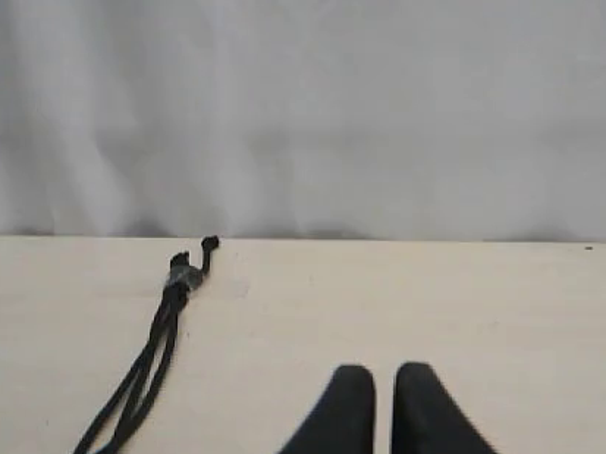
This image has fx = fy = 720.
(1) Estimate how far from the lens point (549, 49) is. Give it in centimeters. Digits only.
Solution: 65.7
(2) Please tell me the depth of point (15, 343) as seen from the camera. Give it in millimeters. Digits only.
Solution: 616
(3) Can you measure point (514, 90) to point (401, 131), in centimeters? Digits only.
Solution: 11.5
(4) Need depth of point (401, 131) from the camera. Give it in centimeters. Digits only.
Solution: 71.5
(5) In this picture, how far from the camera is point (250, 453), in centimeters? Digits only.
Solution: 46.1
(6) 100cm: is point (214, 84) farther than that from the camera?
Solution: No
